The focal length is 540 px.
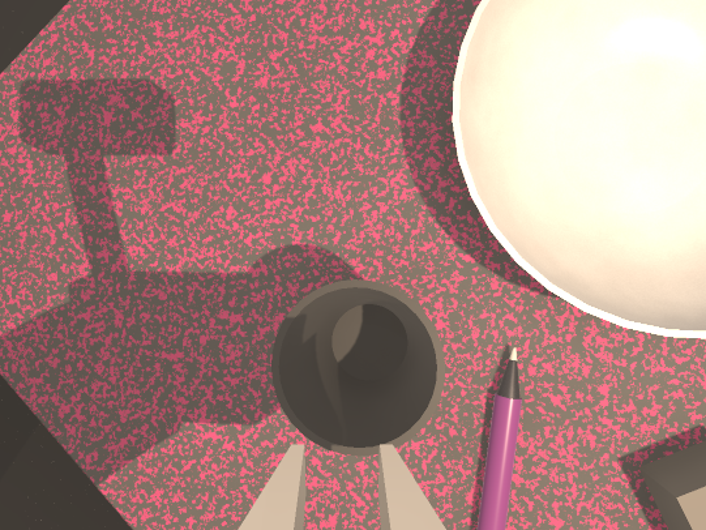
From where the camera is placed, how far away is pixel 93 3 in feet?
1.03

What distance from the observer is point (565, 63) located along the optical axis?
282mm

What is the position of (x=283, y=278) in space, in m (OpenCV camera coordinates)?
(-0.038, 0.008, 0.298)

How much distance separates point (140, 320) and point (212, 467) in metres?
0.09

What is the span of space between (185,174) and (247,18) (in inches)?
3.78

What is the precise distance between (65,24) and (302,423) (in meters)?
0.28

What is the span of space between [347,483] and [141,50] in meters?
0.27

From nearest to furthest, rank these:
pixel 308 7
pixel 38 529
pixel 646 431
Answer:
1. pixel 646 431
2. pixel 308 7
3. pixel 38 529

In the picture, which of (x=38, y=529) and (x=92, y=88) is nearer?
(x=92, y=88)

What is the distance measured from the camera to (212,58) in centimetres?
30.5

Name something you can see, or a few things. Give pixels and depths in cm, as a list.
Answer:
- marker (499, 465): 27.2 cm
- cup (358, 367): 28.9 cm
- bowl (620, 125): 28.0 cm

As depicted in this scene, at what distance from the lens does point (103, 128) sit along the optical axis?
0.31m

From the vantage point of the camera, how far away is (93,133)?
311 millimetres

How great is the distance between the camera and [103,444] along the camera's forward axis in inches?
11.98

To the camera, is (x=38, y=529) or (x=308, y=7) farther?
(x=38, y=529)

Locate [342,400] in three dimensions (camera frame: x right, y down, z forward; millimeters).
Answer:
(-5, 62, 251)

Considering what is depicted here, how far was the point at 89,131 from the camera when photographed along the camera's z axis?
311 millimetres

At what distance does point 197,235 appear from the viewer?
303 millimetres
